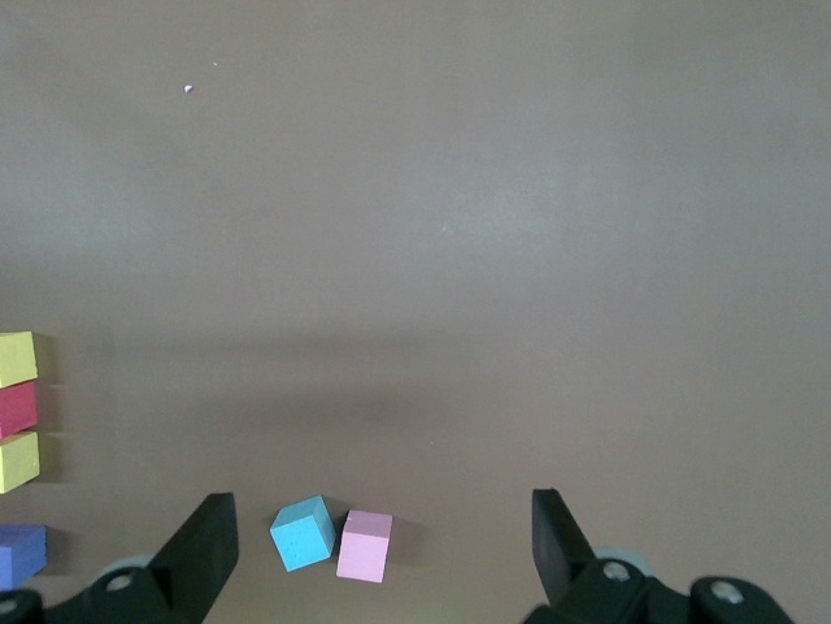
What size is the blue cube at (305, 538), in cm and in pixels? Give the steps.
Physical span ≈ 8.1 cm
Edges: (293, 503), (314, 563)
Span in the image = √((314 − 293)² + (563 − 503)²) = 64 px
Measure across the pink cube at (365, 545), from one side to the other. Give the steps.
Physical span ≈ 5.9 cm
Edges: (341, 542), (387, 549)
Span in the image = √((387 − 341)² + (549 − 542)²) = 47 px
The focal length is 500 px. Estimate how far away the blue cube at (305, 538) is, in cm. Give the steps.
Distance = focal length × physical span ÷ span in the image = 500 × 8.1 ÷ 64 = 63.3 cm
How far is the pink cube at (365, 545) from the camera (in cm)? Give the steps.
Distance = focal length × physical span ÷ span in the image = 500 × 5.9 ÷ 47 = 62.8 cm
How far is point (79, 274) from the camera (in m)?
0.66
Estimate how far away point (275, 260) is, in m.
0.65
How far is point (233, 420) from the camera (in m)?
0.68
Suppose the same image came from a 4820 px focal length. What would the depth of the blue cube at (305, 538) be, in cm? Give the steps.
Distance = focal length × physical span ÷ span in the image = 4820 × 8.1 ÷ 64 = 610.0 cm
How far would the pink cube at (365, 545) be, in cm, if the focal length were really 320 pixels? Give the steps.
Distance = focal length × physical span ÷ span in the image = 320 × 5.9 ÷ 47 = 40.2 cm
